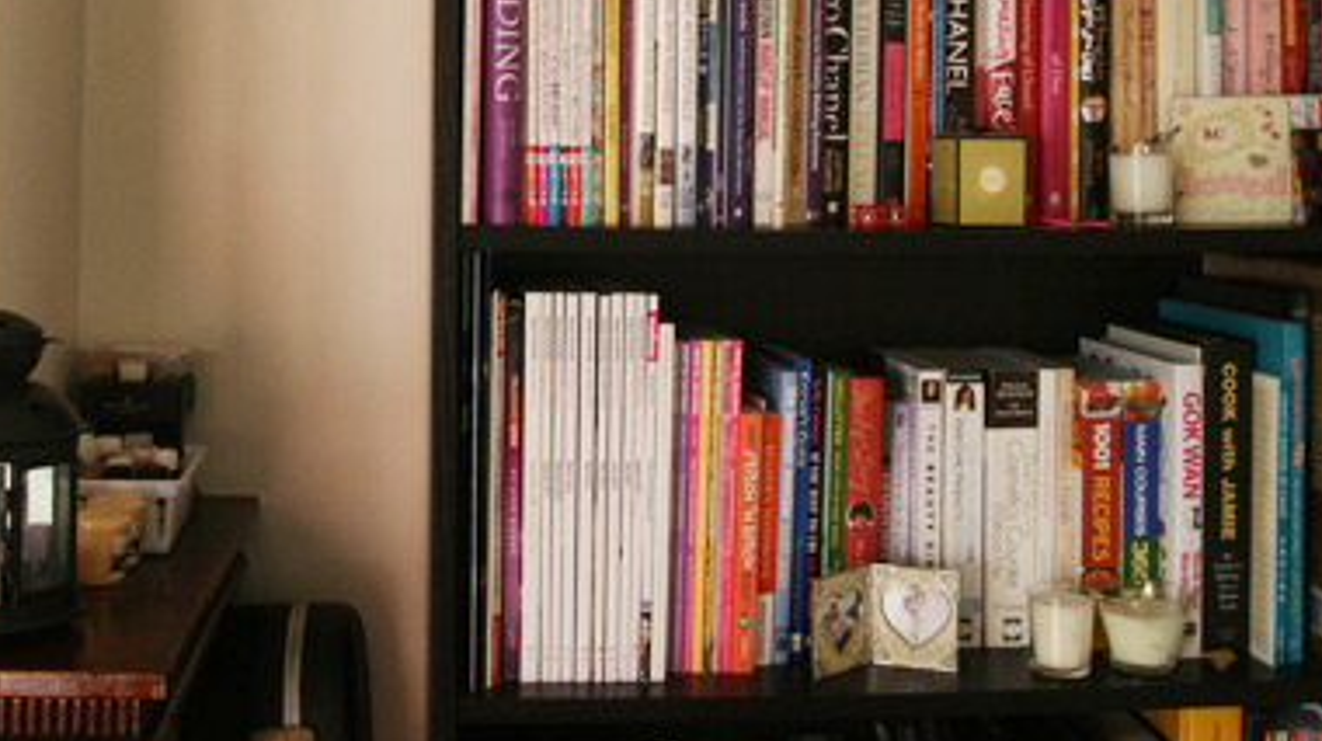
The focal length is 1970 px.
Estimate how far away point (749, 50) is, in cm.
154.1
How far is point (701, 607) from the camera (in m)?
1.53
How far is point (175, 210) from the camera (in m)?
1.74
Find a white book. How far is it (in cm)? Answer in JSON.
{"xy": [534, 485], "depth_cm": 151.4}
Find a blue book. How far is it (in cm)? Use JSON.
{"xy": [1295, 436], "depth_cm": 156.2}
